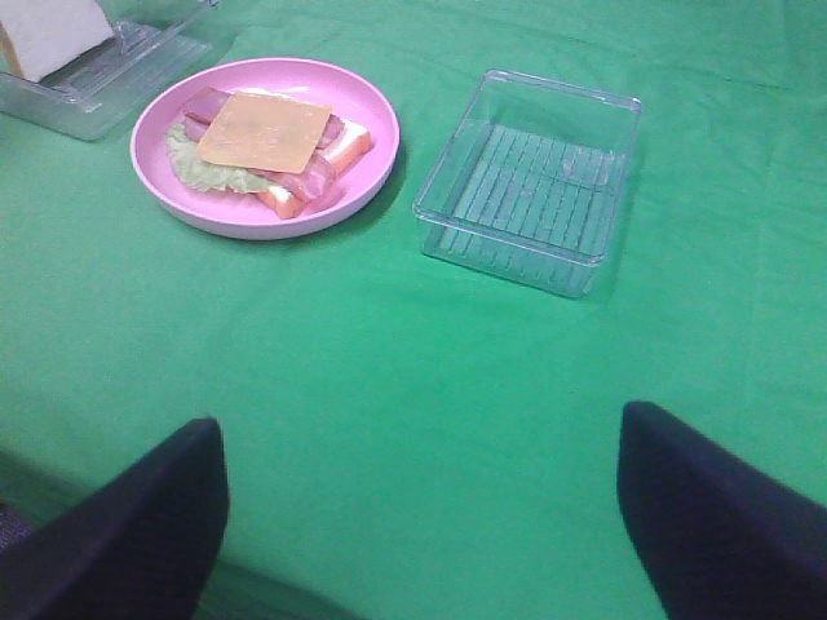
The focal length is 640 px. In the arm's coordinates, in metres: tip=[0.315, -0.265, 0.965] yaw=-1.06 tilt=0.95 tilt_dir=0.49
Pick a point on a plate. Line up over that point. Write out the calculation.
Plate: pixel (228, 213)
Going straight down, the gripper lands at: (388, 617)
Gap right in the image ~ -0.121 m
Gap up in the image ~ 0.271 m
Image right, in the arm's axes = (cos(yaw), sin(yaw)) = (cos(-1.06), sin(-1.06)) = (0.489, -0.872)
Image up, in the arm's axes = (-sin(yaw), cos(yaw)) = (0.872, 0.489)
Move = gap right * image right + gap up * image up = -0.121 * (0.489, -0.872) + 0.271 * (0.872, 0.489) = (0.177, 0.238) m
Target = tip + move = (0.315, -0.265) + (0.177, 0.238) = (0.492, -0.027) m
Length of the move = sqrt(0.177**2 + 0.238**2) = 0.297 m
Already lined up (within 0.02 m)? 0.297 >= 0.02, so no
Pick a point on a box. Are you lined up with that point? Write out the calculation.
Box: pixel (518, 203)
Going straight down, the gripper lands at: (388, 617)
Gap right in the image ~ 0.101 m
Gap up in the image ~ 0.294 m
Image right, in the arm's axes = (cos(yaw), sin(yaw)) = (cos(-1.06), sin(-1.06)) = (0.489, -0.872)
Image up, in the arm's axes = (-sin(yaw), cos(yaw)) = (0.872, 0.489)
Move = gap right * image right + gap up * image up = 0.101 * (0.489, -0.872) + 0.294 * (0.872, 0.489) = (0.306, 0.056) m
Target = tip + move = (0.315, -0.265) + (0.306, 0.056) = (0.621, -0.209) m
Length of the move = sqrt(0.306**2 + 0.056**2) = 0.311 m
Lined up (within 0.02 m)? 0.311 >= 0.02, so no
